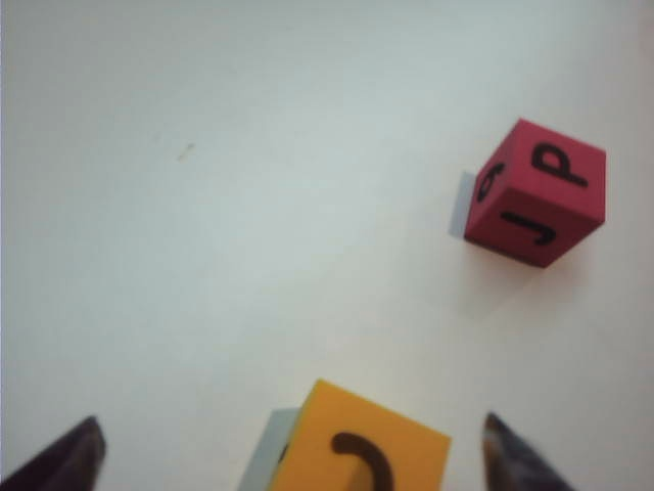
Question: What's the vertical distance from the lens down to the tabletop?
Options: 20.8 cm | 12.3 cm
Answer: 20.8 cm

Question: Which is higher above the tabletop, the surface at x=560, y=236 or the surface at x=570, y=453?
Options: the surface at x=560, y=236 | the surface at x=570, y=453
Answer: the surface at x=560, y=236

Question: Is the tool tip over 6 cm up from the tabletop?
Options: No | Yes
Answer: Yes

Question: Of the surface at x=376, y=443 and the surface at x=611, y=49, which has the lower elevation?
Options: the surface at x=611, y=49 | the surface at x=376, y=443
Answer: the surface at x=611, y=49

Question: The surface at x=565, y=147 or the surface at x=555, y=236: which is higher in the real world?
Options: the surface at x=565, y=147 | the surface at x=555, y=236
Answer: the surface at x=565, y=147

